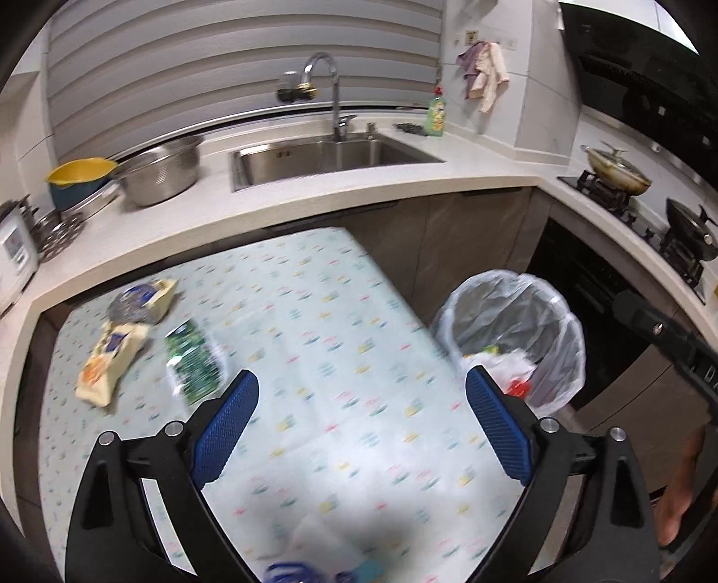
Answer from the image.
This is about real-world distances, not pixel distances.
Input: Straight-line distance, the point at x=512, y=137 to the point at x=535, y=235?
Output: 38.7 cm
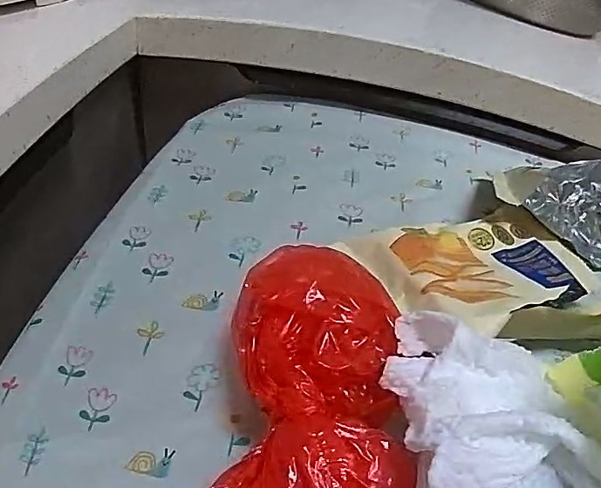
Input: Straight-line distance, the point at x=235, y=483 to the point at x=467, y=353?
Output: 9.4 cm
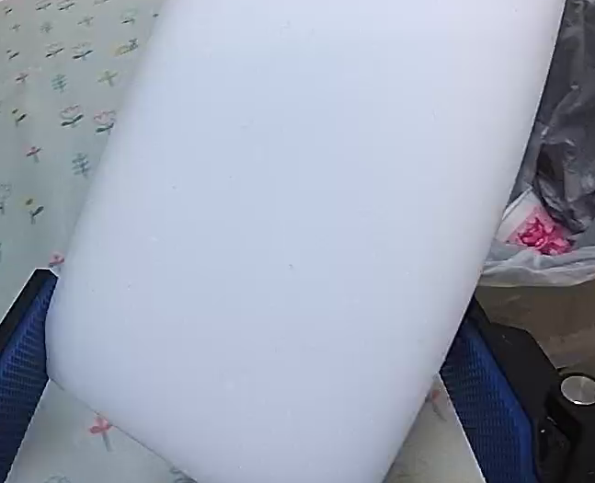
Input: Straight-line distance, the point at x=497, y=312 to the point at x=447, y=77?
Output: 24.7 cm
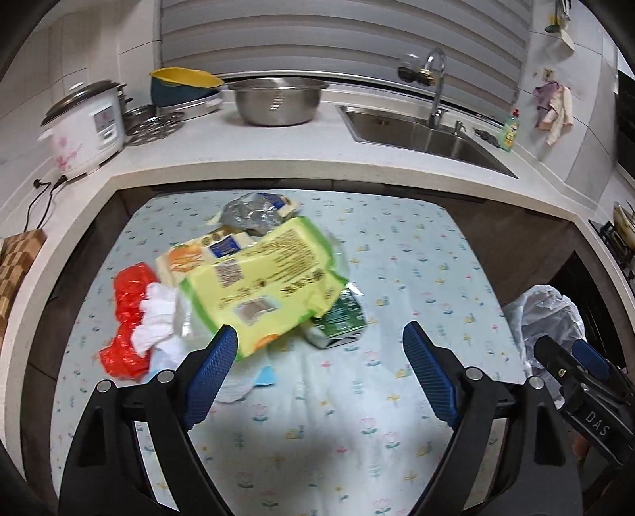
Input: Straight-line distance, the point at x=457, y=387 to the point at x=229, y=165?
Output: 46.7 cm
